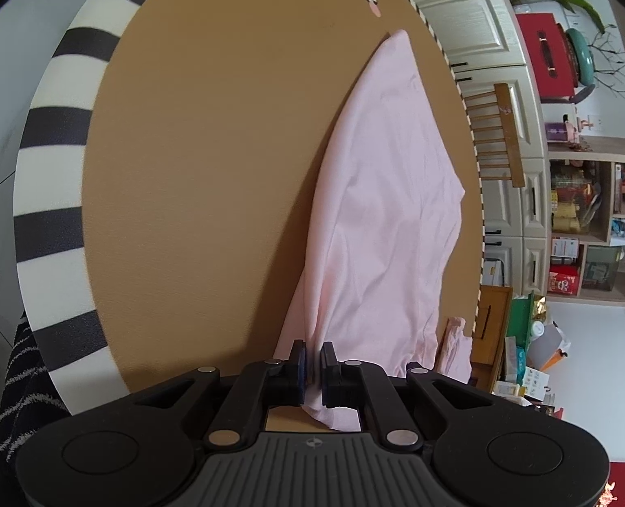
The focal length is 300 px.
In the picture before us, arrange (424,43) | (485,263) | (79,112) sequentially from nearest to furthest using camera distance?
(79,112)
(424,43)
(485,263)

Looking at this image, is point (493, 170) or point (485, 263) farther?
point (485, 263)

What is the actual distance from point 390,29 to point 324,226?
322 mm

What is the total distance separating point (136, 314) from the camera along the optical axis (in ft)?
0.372

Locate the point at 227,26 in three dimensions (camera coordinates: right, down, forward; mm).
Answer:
(-50, -137, 140)

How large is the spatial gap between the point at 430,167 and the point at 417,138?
0.047 m

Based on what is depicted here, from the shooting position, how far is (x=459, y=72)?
3.290 ft

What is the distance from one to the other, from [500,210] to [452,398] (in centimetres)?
149.5

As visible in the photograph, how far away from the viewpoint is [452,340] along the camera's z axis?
436mm

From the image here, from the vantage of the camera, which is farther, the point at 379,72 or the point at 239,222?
the point at 379,72

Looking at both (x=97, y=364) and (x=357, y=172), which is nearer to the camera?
(x=97, y=364)

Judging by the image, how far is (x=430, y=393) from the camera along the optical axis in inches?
2.99

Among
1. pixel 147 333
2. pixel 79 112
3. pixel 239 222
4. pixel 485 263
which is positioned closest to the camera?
pixel 79 112

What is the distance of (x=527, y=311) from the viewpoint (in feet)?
3.201

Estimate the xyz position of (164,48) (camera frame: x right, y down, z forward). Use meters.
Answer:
(-0.073, -0.104, 0.113)

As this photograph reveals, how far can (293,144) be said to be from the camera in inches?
7.31

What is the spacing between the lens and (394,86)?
0.965 ft

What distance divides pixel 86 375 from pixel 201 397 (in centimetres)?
6.5

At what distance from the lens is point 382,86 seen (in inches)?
10.76

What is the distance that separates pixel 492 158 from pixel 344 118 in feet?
3.898

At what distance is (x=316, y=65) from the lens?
0.659 ft

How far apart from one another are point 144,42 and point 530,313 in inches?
51.61

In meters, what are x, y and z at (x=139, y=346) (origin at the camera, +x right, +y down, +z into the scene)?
(-0.076, 0.039, 0.113)
